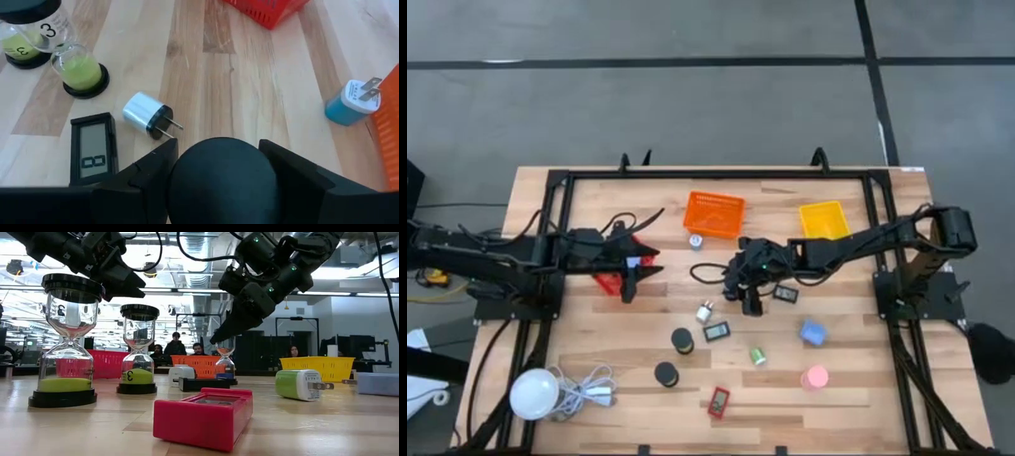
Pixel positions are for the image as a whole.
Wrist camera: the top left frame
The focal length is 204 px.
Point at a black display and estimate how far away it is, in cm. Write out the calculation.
Pixel: (93, 155)
Endpoints: (71, 150), (115, 146)
Size in pixels = √((115 - 71)² + (150 - 146)²) = 44 px
Physical size ≈ 3.6 cm
Depth = focal length · physical size / size in pixels = 204 · 3.6 / 44 = 16.7 cm
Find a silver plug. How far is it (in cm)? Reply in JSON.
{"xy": [146, 115], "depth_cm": 17.1}
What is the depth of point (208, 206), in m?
0.069
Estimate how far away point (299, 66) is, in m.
0.238
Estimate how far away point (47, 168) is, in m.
0.177
